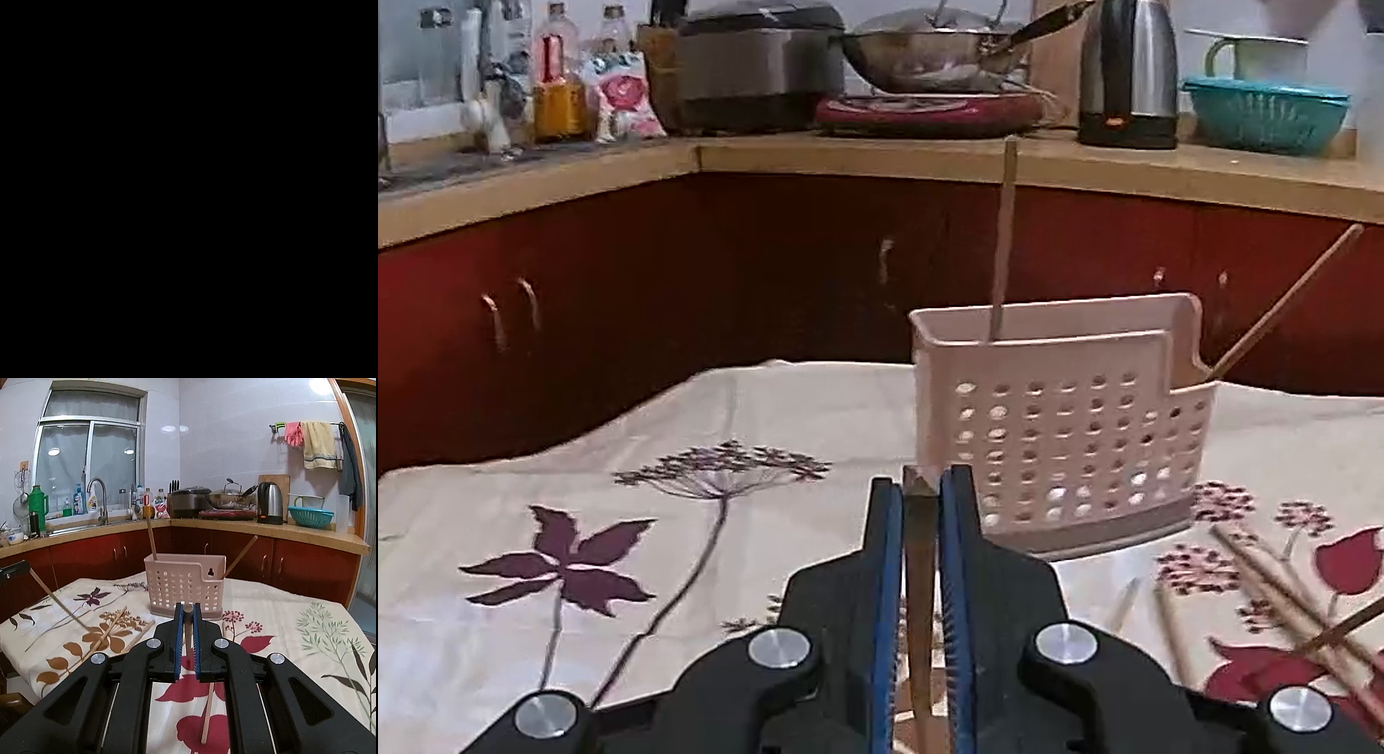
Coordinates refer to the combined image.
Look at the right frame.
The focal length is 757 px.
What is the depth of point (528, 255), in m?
0.818
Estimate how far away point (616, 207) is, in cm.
95.3
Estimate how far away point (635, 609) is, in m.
0.382
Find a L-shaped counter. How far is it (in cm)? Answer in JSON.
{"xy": [1161, 166], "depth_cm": 82.2}
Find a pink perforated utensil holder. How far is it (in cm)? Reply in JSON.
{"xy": [1070, 428], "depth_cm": 41.7}
